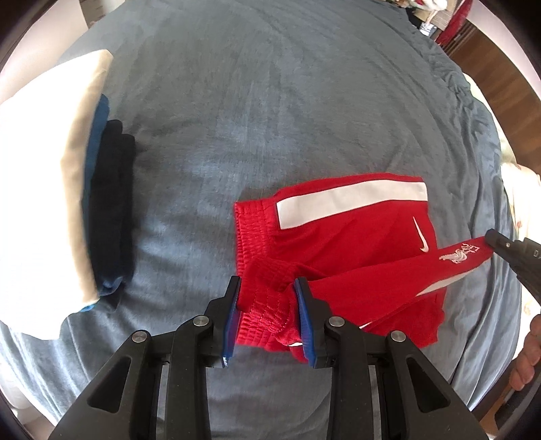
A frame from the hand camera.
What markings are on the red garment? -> White stripes and small white logos
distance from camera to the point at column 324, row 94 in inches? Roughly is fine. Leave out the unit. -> 10
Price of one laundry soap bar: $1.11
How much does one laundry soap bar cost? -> One laundry soap bar costs $1.11.
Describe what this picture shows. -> Black gripper arms are handling a red and white garment on a grey bedspread, with a stack of folded fabric at the left.
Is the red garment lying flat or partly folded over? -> The red garment is partly folded over.
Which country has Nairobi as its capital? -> Nairobi is the capital of Kenya.
